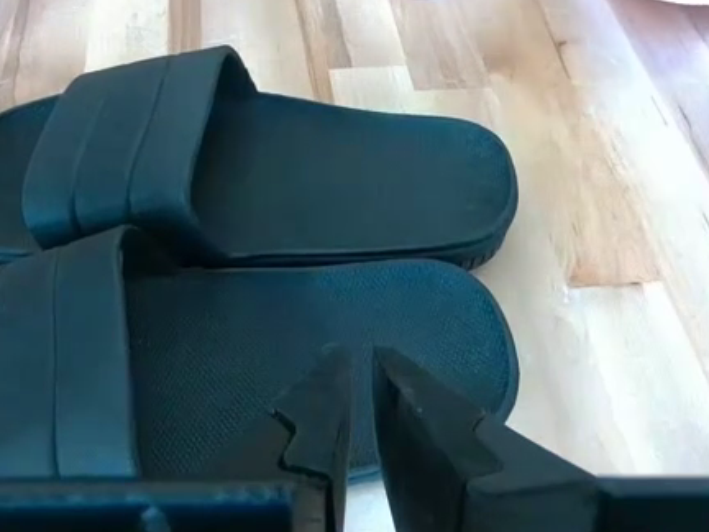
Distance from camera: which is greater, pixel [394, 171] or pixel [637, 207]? Pixel [637, 207]
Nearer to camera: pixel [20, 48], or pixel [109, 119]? Pixel [109, 119]
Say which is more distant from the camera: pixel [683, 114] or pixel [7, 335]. Pixel [683, 114]
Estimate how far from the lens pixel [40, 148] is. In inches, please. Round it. 7 inches
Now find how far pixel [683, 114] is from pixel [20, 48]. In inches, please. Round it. 14 inches
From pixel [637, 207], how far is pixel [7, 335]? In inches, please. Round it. 11 inches
